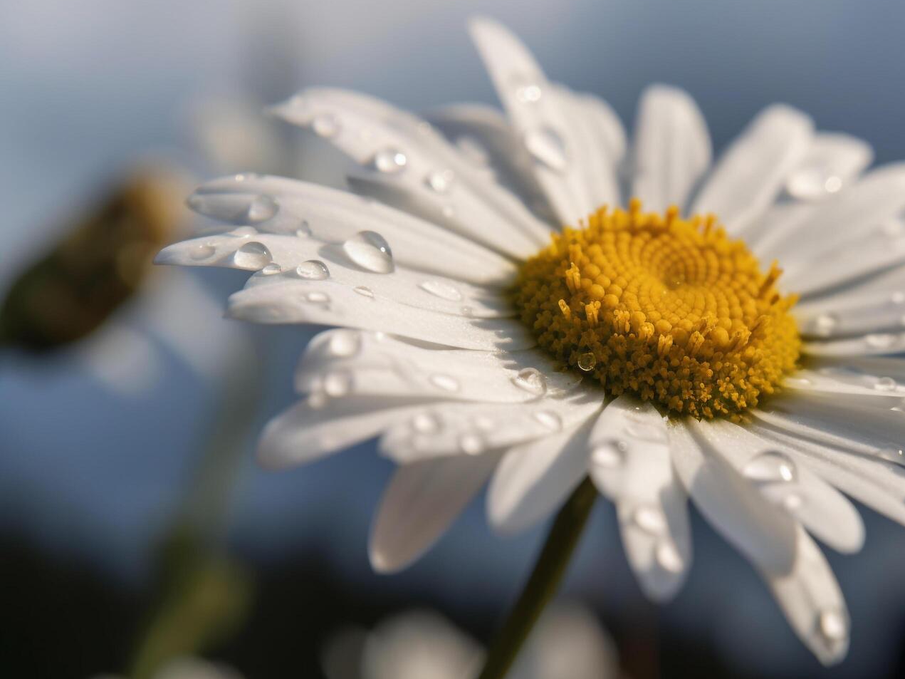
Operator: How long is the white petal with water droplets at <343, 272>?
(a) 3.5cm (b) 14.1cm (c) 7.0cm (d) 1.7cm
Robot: (d) 1.7cm
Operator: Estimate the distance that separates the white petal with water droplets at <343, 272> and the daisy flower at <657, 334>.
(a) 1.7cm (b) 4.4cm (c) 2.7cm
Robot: (a) 1.7cm
